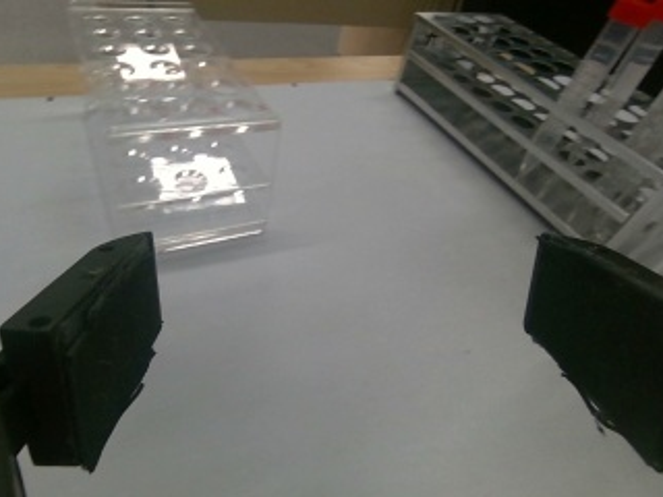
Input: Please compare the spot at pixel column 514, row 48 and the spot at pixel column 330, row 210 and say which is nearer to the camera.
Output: The spot at pixel column 330, row 210 is the nearer one.
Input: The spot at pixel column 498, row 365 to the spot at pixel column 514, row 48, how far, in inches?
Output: ~10.3 inches
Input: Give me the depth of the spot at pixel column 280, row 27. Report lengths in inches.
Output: About 95.9 inches.
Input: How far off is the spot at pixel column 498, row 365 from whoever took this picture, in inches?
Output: About 9.0 inches from the camera.
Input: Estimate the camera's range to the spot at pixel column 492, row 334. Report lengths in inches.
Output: 9.6 inches, roughly.
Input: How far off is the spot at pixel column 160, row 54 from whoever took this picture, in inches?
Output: 9.5 inches, roughly.
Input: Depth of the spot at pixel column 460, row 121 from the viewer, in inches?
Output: The spot at pixel column 460, row 121 sits about 14.8 inches away.
